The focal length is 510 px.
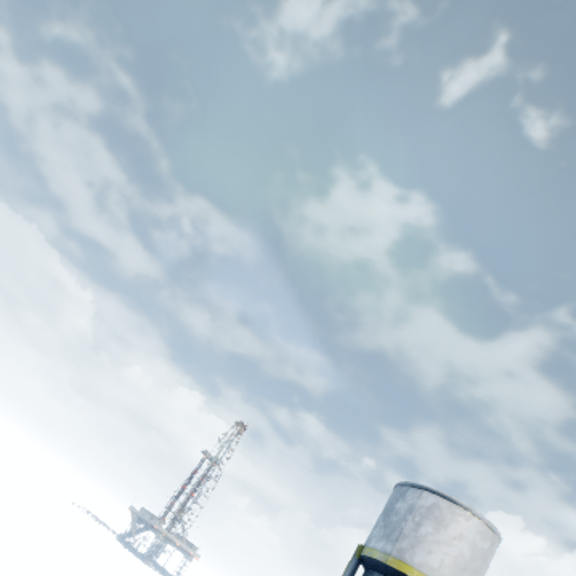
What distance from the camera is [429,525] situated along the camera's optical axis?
17886 mm

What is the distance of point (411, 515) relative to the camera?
18352 mm

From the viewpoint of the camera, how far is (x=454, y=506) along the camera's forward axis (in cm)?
1825

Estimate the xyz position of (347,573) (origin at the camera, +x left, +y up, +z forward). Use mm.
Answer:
(-2212, -10811, 18229)

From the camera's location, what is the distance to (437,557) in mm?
17194

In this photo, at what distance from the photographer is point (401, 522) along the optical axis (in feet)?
60.1

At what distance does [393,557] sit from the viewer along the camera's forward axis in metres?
17.4

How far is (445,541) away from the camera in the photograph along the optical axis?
690 inches

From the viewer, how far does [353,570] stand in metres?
18.3

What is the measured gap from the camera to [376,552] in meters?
17.9
